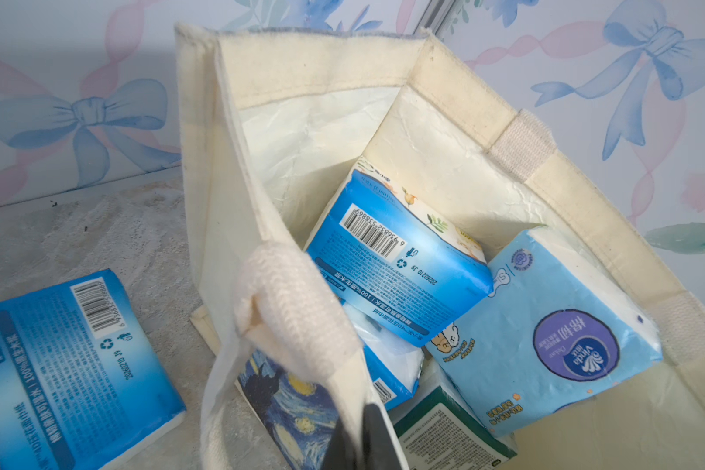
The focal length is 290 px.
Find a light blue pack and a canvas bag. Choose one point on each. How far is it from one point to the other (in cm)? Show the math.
Light blue pack: at (557, 337), depth ~ 20.3 cm
Canvas bag: at (298, 101), depth ~ 14.2 cm
Difference across the image ~ 20.8 cm
Depth difference = 20.3 - 14.2 = 6.1 cm
Straight-line distance = sqrt(difference across the image**2 + depth difference**2) = sqrt(20.8**2 + 6.1**2) = 21.7 cm
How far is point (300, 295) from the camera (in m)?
0.08
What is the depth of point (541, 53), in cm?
45.4
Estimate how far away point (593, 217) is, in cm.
22.8
